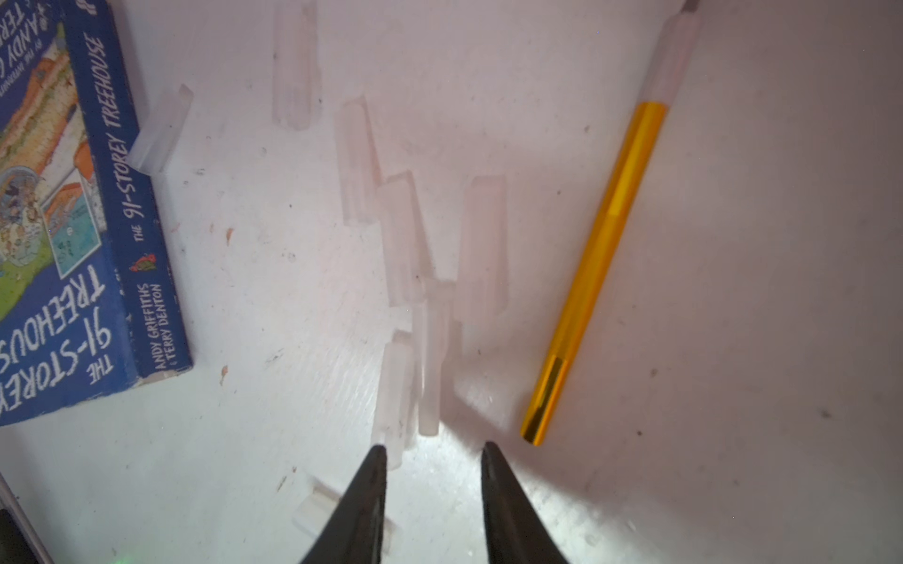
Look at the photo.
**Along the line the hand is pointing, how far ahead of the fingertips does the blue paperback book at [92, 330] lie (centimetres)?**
Roughly 6.3 cm ahead of the tips.

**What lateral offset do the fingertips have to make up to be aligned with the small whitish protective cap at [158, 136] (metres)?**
For the small whitish protective cap at [158, 136]: 0.149 m left.

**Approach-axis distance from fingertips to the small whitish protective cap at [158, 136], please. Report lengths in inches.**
About 4.6 in.

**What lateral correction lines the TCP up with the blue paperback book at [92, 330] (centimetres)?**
16.8 cm left, approximately.

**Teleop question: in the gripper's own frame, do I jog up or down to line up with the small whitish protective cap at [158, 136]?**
In the gripper frame, the vertical direction toward the small whitish protective cap at [158, 136] is up.

